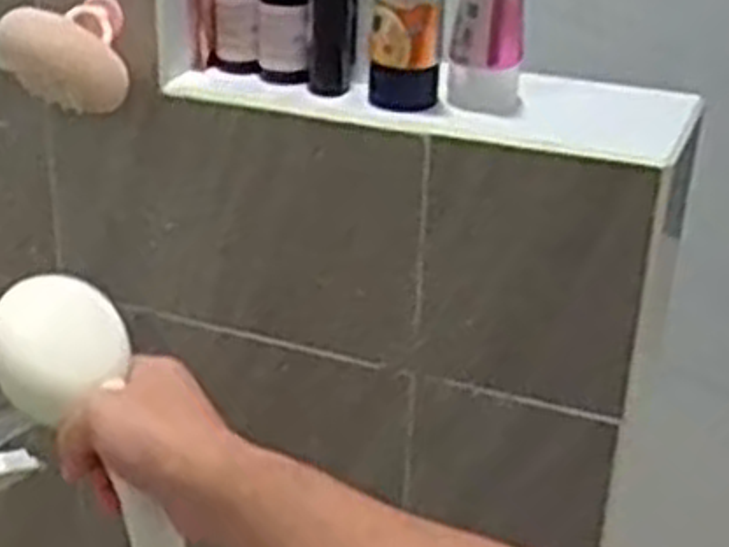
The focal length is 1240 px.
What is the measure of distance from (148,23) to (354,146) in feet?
0.56

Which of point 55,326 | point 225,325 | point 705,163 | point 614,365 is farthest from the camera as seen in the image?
point 705,163

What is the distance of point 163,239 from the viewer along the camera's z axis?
0.90 metres

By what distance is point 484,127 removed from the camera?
0.80 m

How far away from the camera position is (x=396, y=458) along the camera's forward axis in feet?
3.01

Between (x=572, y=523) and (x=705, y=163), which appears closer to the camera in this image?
(x=572, y=523)

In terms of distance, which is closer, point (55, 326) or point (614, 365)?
point (55, 326)

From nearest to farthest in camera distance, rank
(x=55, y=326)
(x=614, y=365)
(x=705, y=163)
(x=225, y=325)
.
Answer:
(x=55, y=326), (x=614, y=365), (x=225, y=325), (x=705, y=163)

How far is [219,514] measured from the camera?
0.58m

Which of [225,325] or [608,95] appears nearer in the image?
[608,95]

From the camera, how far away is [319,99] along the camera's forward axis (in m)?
0.84

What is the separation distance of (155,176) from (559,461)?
346 mm

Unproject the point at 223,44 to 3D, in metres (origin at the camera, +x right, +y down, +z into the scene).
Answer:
(-0.099, -0.161, 0.869)

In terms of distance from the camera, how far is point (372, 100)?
0.83m

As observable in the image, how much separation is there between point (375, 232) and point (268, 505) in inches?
12.17

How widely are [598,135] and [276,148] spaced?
0.22 m

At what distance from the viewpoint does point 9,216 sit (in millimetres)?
940

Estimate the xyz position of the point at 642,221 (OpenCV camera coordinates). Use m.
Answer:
(0.164, -0.030, 0.760)

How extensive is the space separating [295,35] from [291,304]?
0.19m

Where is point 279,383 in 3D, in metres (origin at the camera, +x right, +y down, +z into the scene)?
(-0.064, 0.082, 0.924)

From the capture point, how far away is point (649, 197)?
750 millimetres

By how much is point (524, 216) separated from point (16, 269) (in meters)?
0.41

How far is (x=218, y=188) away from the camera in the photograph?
86.4cm
